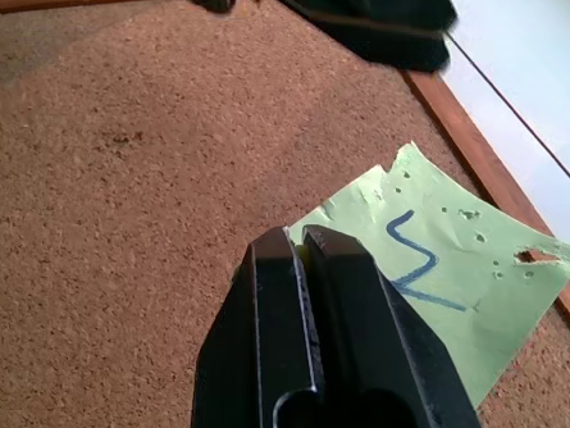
Prompt: How far away from the viewer does the surface at (213, 63) sit?
a) 258 mm
b) 514 mm
Response: a) 258 mm

Prompt: Would you say the surface at (378, 145) or the small light-green sticky note near (451, 260) is farther from the camera?
a) the small light-green sticky note near (451, 260)
b) the surface at (378, 145)
Response: b) the surface at (378, 145)

Prompt: What's the 3D distance the surface at (168, 241) to the small light-green sticky note near (451, 260)?
a) 29 mm
b) 205 mm
c) 55 mm
d) 106 mm
Response: d) 106 mm

Prompt: How far is the surface at (168, 241) from me, looking through this camera?
a) 196 mm
b) 543 mm
c) 326 mm
d) 118 mm
Response: a) 196 mm

Prompt: Distance of the surface at (378, 145) relative to the surface at (114, 263)?
a) 137 mm
b) 204 mm
Response: a) 137 mm

Prompt: In three-dimensional space, how far apart are the surface at (27, 173) and the surface at (69, 180)?
a) 18 mm
b) 29 mm
Response: a) 18 mm

Prompt: Report the depth value at the surface at (27, 173).
a) 69 mm
b) 98 mm
c) 200 mm
d) 140 mm
Response: c) 200 mm

Prompt: Who's closer to the camera, the surface at (95, 414) or the surface at (69, 180)?
a) the surface at (95, 414)
b) the surface at (69, 180)
Response: a) the surface at (95, 414)

